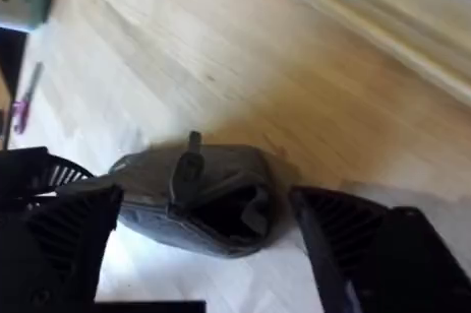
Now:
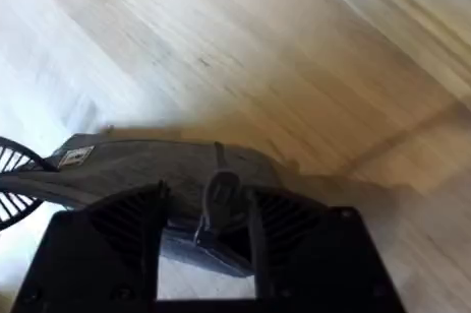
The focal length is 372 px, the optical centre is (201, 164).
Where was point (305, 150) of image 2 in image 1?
[290, 140]
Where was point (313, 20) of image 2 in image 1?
[287, 24]
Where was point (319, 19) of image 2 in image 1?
[291, 22]
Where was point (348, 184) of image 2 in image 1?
[327, 165]
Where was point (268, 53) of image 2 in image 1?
[255, 59]
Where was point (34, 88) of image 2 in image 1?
[102, 125]
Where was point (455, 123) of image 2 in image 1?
[411, 89]
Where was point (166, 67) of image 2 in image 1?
[186, 88]
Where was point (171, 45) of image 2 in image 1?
[188, 69]
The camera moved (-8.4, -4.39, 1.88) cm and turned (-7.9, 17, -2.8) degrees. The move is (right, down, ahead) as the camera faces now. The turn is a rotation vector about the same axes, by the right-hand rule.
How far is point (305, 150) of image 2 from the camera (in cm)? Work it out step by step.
In image 1: (290, 140)
Lens distortion: small
With the camera's turn undone = (290, 140) rotated by (7.9, -17, 2.8) degrees = (181, 90)
Disparity in x = 181 - 305 = -124 px
Pixels from centre = 181 - 201 = -20 px
Depth = (focal length · move right - pixels from centre · move ahead) / disparity = (372 · (-8.4) - (-20) · 1.88) / (-124) = (-3124.8 - (-37.6)) / (-124) = -3087.2 / (-124) = 24.9 cm
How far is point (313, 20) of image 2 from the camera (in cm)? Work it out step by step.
In image 1: (287, 24)
Lens distortion: small
With the camera's turn undone = (287, 24) rotated by (7.9, -17, 2.8) degrees = (185, -32)
Disparity in x = 185 - 313 = -128 px
Pixels from centre = 185 - 201 = -16 px
Depth = (focal length · move right - pixels from centre · move ahead) / disparity = (372 · (-8.4) - (-16) · 1.88) / (-128) = (-3124.8 - (-30.08)) / (-128) = -3094.72 / (-128) = 24.2 cm
